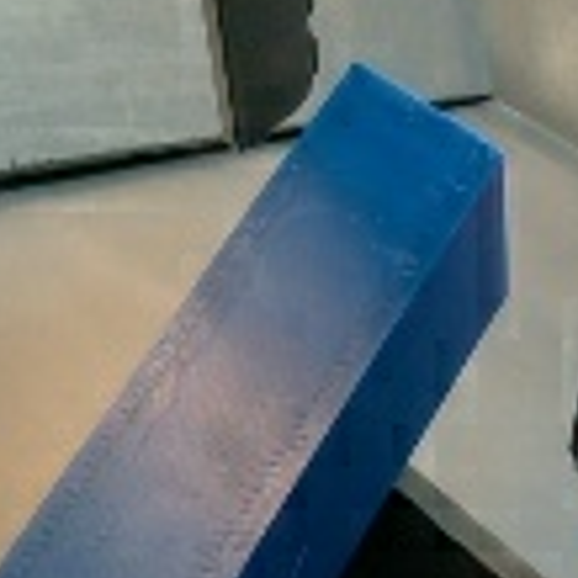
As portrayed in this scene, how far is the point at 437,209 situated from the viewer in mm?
125

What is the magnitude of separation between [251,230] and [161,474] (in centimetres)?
3.3

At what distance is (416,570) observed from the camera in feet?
0.45

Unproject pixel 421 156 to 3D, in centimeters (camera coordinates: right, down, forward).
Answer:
(2.1, -1.5, 13.0)

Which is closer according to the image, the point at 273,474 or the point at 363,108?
the point at 273,474

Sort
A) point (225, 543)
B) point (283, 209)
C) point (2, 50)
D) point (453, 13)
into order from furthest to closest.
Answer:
point (453, 13), point (2, 50), point (283, 209), point (225, 543)

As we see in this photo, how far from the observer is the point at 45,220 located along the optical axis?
11.55 inches

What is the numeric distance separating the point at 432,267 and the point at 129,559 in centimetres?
5.3

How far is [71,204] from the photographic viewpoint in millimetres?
306

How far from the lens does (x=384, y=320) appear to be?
11.9cm

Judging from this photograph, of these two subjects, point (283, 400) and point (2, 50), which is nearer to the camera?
point (283, 400)

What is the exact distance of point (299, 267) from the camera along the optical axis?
12.7cm

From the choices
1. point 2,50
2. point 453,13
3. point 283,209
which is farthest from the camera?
point 453,13

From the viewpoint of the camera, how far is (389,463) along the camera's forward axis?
0.13m

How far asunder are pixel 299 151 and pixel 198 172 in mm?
221

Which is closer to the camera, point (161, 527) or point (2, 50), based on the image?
point (161, 527)

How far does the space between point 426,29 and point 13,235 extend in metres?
0.32

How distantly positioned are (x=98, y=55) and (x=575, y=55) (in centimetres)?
33.0

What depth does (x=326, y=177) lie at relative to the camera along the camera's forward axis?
133 millimetres

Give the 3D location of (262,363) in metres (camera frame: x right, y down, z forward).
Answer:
(-0.004, 0.008, 0.121)

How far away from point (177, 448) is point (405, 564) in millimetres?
45

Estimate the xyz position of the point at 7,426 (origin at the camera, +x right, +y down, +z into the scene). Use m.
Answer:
(-0.069, 0.026, 0.210)

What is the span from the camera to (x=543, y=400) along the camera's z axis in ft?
0.93
